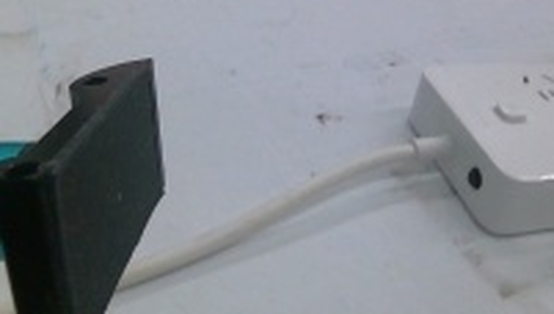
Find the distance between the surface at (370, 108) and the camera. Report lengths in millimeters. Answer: Approx. 307 mm
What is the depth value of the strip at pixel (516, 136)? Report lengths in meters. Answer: Approx. 0.247 m
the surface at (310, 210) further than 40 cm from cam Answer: No
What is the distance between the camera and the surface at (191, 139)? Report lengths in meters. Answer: Approx. 0.274 m
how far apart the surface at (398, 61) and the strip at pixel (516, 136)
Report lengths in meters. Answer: Approx. 0.116 m
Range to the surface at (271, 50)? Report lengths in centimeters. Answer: Approx. 34.4 cm
